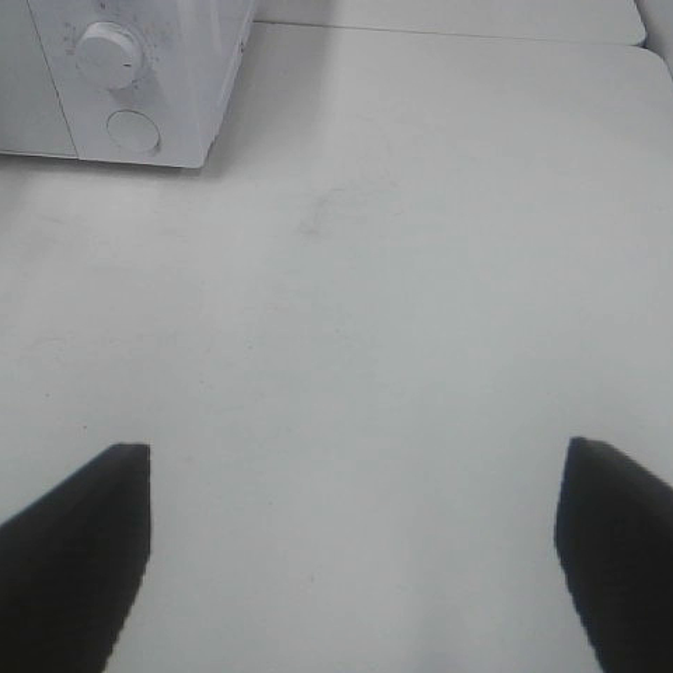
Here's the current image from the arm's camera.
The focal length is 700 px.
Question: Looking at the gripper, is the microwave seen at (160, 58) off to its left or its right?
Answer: left

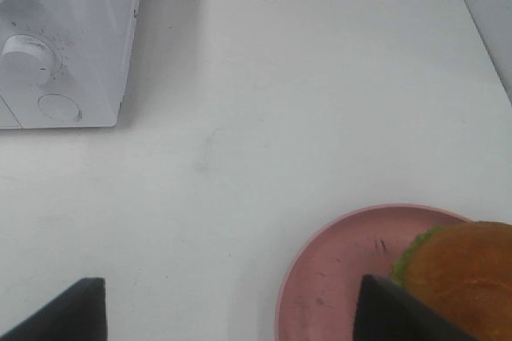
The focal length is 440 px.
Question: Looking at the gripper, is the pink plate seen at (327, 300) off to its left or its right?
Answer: right

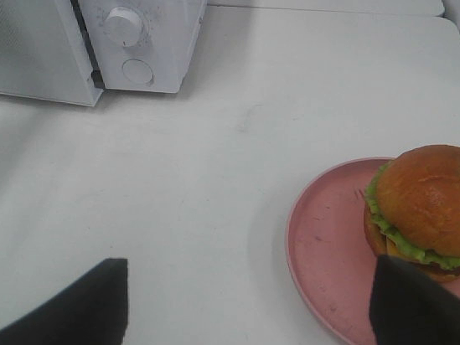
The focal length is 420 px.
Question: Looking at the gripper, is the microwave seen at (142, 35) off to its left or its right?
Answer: left

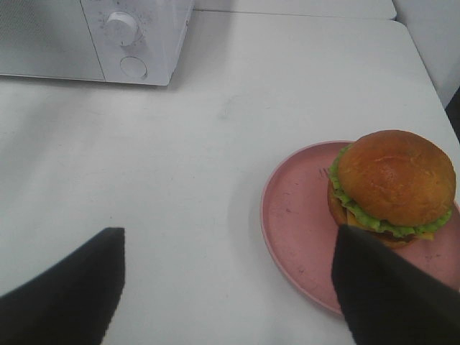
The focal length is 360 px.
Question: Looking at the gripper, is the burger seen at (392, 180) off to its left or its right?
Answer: right

